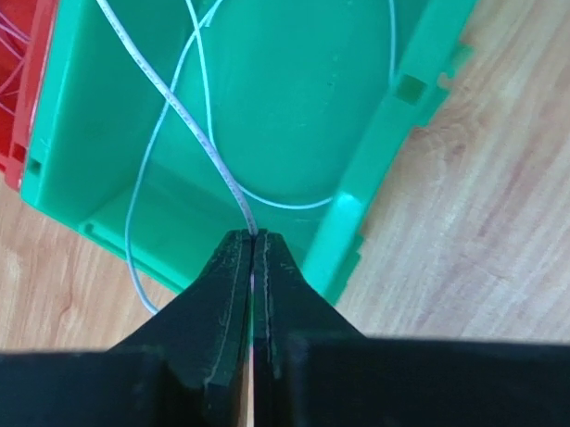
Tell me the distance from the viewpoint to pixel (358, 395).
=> 33 mm
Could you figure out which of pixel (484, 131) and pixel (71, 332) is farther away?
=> pixel (71, 332)
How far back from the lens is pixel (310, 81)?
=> 247 mm
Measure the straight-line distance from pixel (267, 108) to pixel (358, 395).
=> 233 mm
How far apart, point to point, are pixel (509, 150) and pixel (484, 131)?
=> 12 mm
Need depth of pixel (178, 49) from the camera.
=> 257 mm
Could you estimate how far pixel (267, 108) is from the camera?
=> 259 mm
